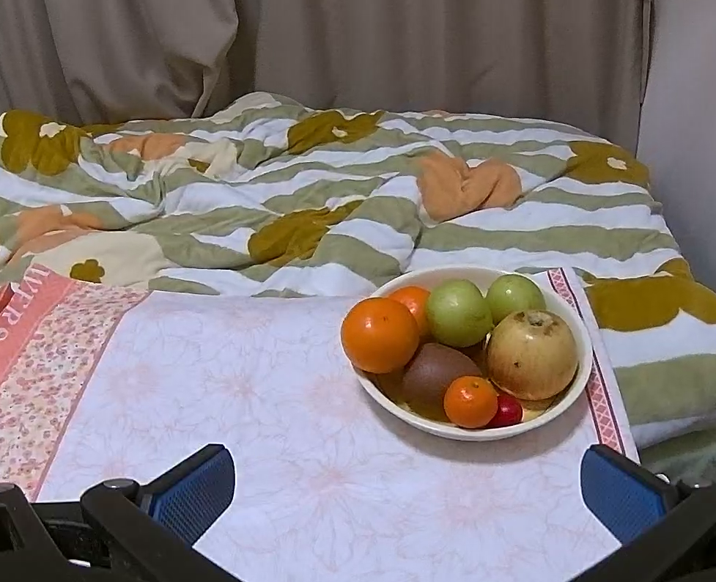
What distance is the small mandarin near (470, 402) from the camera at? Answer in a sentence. The distance between the camera and the small mandarin near (470, 402) comes out to 362 mm.
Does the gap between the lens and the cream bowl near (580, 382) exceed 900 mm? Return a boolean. False
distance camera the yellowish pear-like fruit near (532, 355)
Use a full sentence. The yellowish pear-like fruit near (532, 355) sits 385 mm from the camera.
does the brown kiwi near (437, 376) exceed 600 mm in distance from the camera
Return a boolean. False
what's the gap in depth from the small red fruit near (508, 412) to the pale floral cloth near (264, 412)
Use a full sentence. Behind the small red fruit near (508, 412), at a greater camera distance, sits the pale floral cloth near (264, 412), by 59 mm.
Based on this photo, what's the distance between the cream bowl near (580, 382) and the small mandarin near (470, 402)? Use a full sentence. The segment joining the cream bowl near (580, 382) and the small mandarin near (470, 402) has a length of 98 mm.
